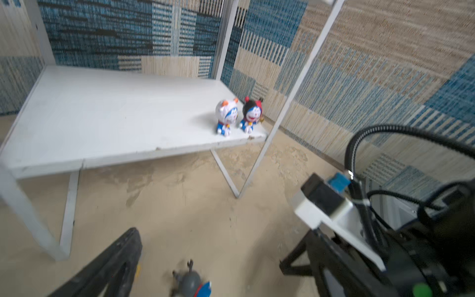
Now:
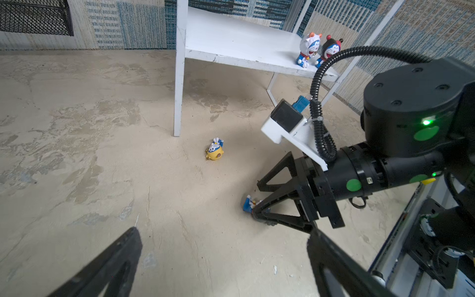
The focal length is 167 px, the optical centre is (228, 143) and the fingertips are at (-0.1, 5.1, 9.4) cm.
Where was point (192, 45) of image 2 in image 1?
[30, 156]
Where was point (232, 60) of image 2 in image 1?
[115, 158]
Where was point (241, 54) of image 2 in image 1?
[136, 142]
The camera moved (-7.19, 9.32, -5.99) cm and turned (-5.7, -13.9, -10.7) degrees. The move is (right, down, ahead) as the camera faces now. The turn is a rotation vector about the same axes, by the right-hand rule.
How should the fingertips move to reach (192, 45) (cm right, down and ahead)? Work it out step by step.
In image 1: (30, 156)
Lens distortion: small
With the camera's turn undone = (30, 156) rotated by (5.7, 13.9, 10.7) degrees = (108, 112)
Shift in x = 108 - 192 = -84 px
Pixels from centre = 108 - 228 = -120 px
Depth = (focal length * move right - pixels from centre * move ahead) / shift = (167 * (-7.19) - (-120) * (-5.99)) / (-84) = (-1200.73 - 718.8) / (-84) = -1919.53 / (-84) = 22.9 cm
Right of the camera ≈ -4.9 cm
Down from the camera ≈ -12.6 cm
From the fingertips = (right, down, depth) - fingertips = (-4.9, -12.6, 22.9) - (-0.1, 5.1, 9.4) = (-4.8, -17.7, 13.5) cm
Would closing now pinch that exact spot? no
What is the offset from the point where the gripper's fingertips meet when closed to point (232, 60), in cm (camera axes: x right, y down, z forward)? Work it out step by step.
In image 1: (115, 158)
Lens distortion: small, but non-square pixels can throw off triangulation
Depth by eye ≈ 23.8 cm
Right of the camera ≈ 0.6 cm
Down from the camera ≈ -11.2 cm
From the fingertips = (right, down, depth) - fingertips = (0.6, -11.2, 23.8) - (-0.1, 5.1, 9.4) = (0.7, -16.3, 14.4) cm
Would closing now pinch that exact spot? no
